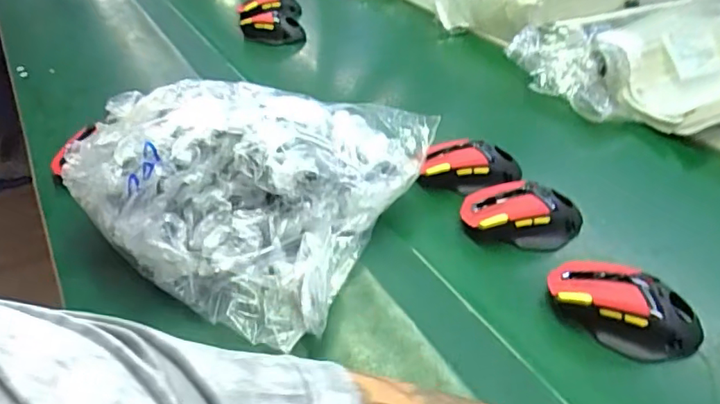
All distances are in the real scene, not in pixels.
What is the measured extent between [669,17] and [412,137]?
413 millimetres

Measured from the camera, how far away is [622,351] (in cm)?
43.0

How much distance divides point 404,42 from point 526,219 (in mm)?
643

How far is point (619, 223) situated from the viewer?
720 millimetres

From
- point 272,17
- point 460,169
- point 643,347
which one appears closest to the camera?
point 643,347

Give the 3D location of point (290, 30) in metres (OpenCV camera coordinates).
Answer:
(-0.113, -0.283, 0.887)

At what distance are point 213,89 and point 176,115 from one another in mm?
68

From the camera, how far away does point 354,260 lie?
0.503m

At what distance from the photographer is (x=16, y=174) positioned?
1.811 m

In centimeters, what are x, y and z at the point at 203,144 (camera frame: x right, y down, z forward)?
(-14.6, -5.4, 50.4)

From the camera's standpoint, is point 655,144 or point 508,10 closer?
point 655,144

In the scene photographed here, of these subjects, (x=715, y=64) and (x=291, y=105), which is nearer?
(x=291, y=105)

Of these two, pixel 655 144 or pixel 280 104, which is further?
pixel 655 144

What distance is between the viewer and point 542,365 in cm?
44.5

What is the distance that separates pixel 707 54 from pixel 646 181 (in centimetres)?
18.2

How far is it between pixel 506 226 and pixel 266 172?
229mm

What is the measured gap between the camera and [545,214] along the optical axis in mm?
505

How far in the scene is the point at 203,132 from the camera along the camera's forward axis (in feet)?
1.639

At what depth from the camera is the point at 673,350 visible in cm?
42.2

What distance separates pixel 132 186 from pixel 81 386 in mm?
321

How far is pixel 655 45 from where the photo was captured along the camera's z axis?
676 mm

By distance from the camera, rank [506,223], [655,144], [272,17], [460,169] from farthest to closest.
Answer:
[272,17], [655,144], [460,169], [506,223]

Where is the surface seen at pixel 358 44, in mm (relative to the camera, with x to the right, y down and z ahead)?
(-4, -368, 1263)
